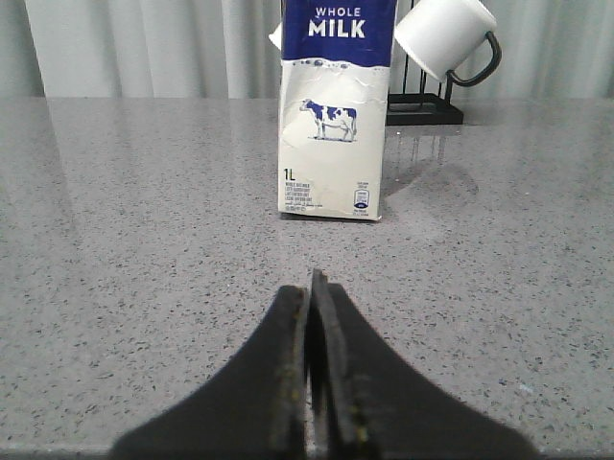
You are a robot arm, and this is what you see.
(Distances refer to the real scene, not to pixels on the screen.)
The distance of pixel (18,287) from pixel (466,53) is about fifty centimetres.
Pixel (18,287) sits twenty-eight centimetres from the camera.
The range from the camera to pixel (466,53) is fifty-five centimetres.
The picture puts pixel (222,147) at a depth of fifty-two centimetres.
The direct distance between pixel (460,117) and pixel (222,147) works out to thirty centimetres.
